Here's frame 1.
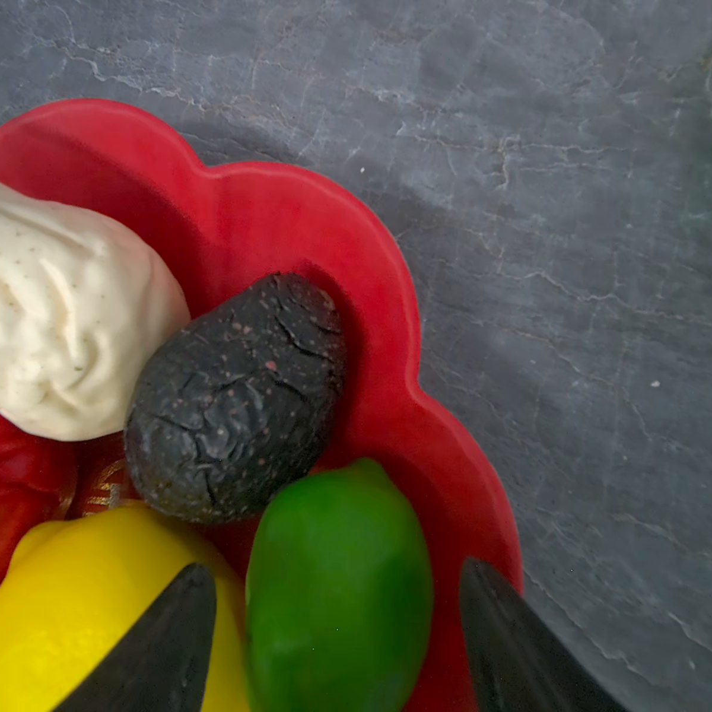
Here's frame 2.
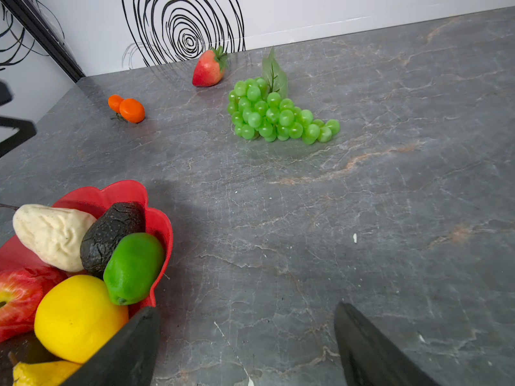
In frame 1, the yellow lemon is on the left.
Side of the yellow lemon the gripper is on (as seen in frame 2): right
